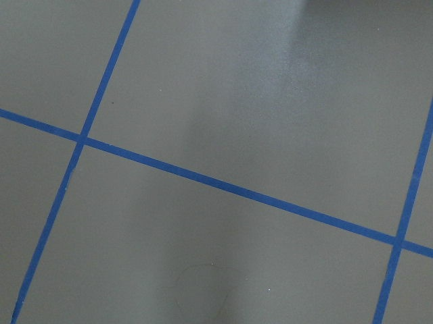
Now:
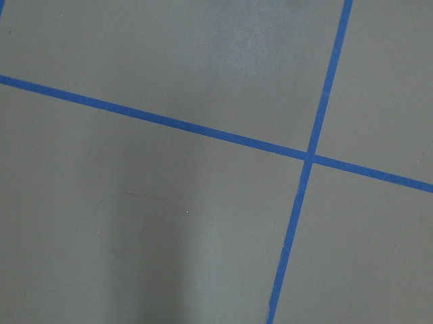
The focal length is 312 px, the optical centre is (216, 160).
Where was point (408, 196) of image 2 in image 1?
out of view
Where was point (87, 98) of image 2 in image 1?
[178, 168]
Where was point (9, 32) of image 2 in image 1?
[113, 103]
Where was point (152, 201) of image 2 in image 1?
[234, 275]
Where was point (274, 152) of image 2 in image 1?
[361, 234]
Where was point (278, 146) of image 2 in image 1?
[365, 228]
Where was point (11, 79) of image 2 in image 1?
[110, 146]
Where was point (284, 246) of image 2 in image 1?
out of view
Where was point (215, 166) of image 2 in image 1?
[299, 244]
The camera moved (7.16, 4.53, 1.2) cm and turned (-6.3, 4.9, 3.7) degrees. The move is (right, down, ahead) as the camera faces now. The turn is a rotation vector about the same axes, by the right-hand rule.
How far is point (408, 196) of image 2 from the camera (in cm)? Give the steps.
Same point in image 1: out of view, so can't triangulate
Depth by eye ≈ 37.4 cm
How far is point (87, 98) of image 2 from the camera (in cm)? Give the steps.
Same point in image 1: (178, 168)
Lens distortion: small
With the camera's turn undone = (178, 168) rotated by (6.3, -4.9, -3.7) degrees = (150, 137)
Shift in x = 150 - 87 = 63 px
Pixels from centre = 150 - 216 = -66 px
Depth = (focal length * move right - pixels from centre * move ahead) / shift = (312 * 7.16 - (-66) * 1.2) / 63 = (2233.92 - (-79.2)) / 63 = 2313.12 / 63 = 36.7 cm
